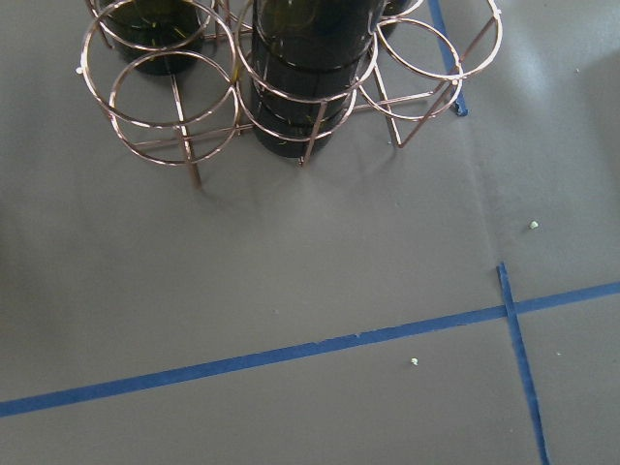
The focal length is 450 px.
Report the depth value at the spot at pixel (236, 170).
Close to 14.5 inches.
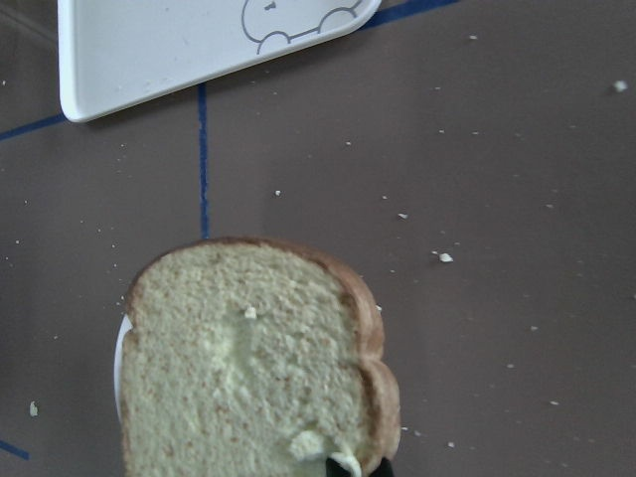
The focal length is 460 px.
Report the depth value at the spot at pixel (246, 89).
Close to 14.6 inches.
